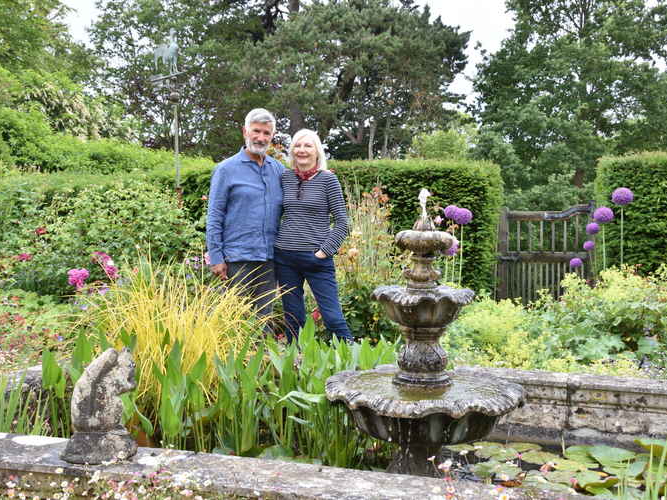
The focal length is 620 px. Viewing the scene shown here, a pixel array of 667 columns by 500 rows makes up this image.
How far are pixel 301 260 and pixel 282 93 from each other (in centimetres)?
1423

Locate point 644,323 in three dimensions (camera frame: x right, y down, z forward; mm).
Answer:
(2545, 602, 5146)

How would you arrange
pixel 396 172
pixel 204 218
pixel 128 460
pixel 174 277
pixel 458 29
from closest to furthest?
1. pixel 128 460
2. pixel 174 277
3. pixel 204 218
4. pixel 396 172
5. pixel 458 29

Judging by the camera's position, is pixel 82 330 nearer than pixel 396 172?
Yes

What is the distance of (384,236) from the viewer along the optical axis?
19.4 ft

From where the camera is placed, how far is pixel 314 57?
17.3 meters

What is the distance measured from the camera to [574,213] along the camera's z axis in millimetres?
9096

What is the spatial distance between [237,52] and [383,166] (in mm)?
13767

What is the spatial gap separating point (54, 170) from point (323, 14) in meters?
8.91

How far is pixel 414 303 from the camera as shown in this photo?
2280 mm

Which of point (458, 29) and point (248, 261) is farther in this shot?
point (458, 29)

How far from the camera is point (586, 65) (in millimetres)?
17033

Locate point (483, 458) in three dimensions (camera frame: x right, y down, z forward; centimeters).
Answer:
(67, 94, 281)

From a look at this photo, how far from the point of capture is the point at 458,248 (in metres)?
7.38

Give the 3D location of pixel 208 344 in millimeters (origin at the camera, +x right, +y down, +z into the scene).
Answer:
(-564, 426, 2796)

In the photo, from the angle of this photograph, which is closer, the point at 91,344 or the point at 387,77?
the point at 91,344

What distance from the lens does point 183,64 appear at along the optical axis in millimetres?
20995

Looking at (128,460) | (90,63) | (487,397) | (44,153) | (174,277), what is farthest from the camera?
(90,63)

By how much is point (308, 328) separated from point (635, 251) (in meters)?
6.62

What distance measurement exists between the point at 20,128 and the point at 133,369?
11.9 meters

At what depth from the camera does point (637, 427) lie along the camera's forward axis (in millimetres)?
2892

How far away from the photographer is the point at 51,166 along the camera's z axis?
12.2 metres

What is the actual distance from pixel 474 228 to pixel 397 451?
238 inches
